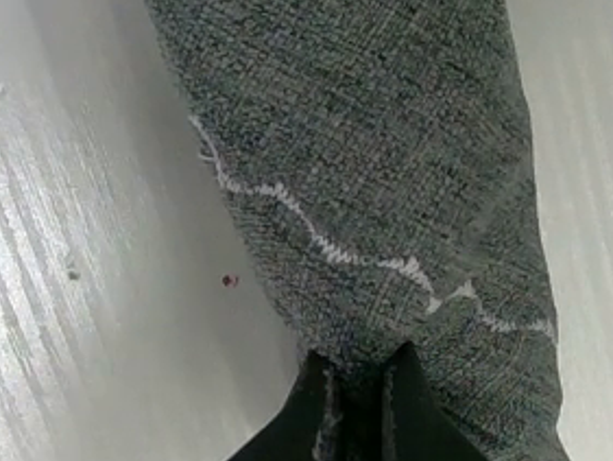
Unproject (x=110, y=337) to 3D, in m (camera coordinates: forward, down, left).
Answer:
(0.167, 0.021, 0.037)

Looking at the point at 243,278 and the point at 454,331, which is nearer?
the point at 454,331

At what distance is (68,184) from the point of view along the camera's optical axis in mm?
160

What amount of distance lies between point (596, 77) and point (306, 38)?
72 mm

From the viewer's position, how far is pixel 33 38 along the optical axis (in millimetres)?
153

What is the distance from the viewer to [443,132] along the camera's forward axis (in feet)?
0.45

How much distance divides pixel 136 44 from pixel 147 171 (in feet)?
0.07

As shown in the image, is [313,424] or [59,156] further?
[59,156]

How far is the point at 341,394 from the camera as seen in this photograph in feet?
0.42

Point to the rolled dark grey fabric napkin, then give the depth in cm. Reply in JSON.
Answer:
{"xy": [337, 38], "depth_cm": 13.0}

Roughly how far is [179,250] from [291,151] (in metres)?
0.04

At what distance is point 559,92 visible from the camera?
171 mm

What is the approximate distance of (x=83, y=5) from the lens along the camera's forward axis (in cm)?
15.4

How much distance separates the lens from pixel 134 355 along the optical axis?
169 mm

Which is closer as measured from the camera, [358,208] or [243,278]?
[358,208]

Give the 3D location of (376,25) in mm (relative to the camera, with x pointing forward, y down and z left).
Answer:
(131, -31, -11)

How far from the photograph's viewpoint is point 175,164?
0.16m

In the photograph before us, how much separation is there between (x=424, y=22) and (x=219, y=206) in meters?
0.06
